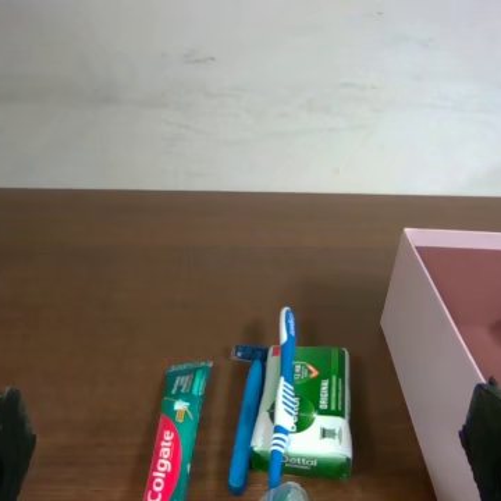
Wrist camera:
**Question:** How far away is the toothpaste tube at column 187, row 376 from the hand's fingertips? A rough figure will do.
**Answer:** around 23 centimetres

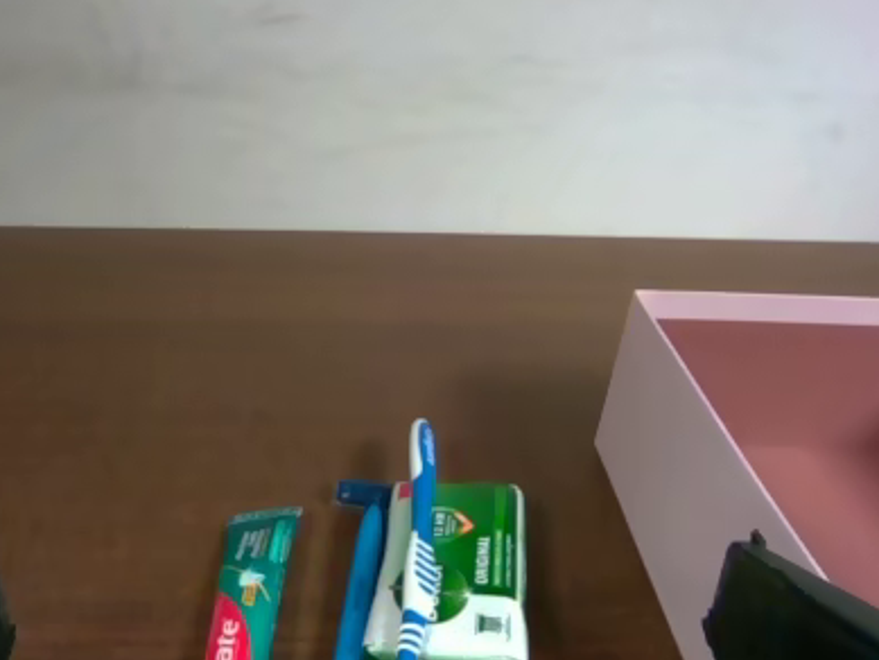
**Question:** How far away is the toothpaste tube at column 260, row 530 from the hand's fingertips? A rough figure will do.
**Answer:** around 23 centimetres

